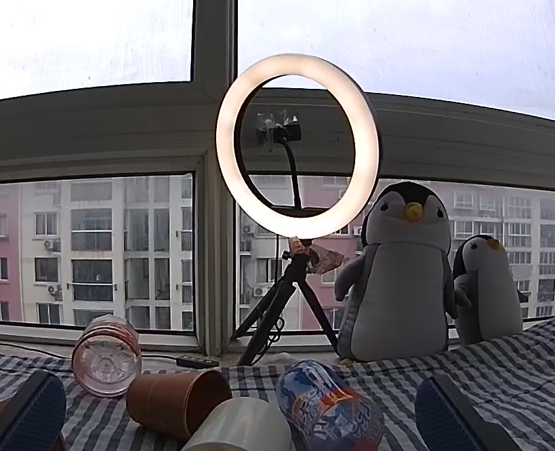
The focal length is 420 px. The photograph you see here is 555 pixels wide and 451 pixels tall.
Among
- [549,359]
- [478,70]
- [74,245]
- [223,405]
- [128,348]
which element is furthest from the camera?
[478,70]

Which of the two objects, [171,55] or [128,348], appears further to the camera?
[171,55]

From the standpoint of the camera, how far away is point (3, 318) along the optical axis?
0.702 metres

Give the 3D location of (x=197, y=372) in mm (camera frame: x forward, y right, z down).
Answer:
(351, -70, 130)

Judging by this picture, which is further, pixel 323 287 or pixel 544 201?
pixel 544 201

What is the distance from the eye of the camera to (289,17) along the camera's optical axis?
750 millimetres

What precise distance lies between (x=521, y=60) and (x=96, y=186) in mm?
960

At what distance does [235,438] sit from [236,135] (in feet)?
1.556

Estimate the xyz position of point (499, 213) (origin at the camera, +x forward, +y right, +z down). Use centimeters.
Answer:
(78.4, 46.3, -3.0)

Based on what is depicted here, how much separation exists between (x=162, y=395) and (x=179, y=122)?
0.463 metres

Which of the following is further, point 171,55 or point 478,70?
point 478,70

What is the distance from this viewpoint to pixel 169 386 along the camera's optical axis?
1.131 feet

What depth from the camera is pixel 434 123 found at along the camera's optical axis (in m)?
0.694

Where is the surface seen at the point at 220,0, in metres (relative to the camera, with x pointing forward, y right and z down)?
(0.689, -0.096, -0.418)

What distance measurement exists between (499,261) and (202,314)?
1.732 ft

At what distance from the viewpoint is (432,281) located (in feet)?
2.047

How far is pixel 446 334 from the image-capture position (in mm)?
627

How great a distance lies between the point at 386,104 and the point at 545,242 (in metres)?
0.478

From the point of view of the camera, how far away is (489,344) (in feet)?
1.877

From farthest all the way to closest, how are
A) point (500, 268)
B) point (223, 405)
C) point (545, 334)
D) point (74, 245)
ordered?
point (74, 245)
point (500, 268)
point (545, 334)
point (223, 405)

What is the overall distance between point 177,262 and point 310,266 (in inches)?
10.06

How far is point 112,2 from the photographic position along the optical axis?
68.8 cm

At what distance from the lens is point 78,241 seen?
71.8cm
